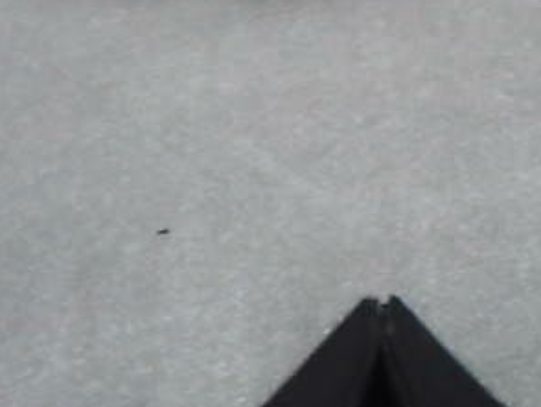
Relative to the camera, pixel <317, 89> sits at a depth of 31.8 cm.
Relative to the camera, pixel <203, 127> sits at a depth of 31.8 cm.
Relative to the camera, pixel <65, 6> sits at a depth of 40.9 cm.
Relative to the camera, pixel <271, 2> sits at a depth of 37.0 cm.
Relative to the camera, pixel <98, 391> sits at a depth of 24.4 cm.
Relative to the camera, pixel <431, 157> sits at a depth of 27.5 cm.
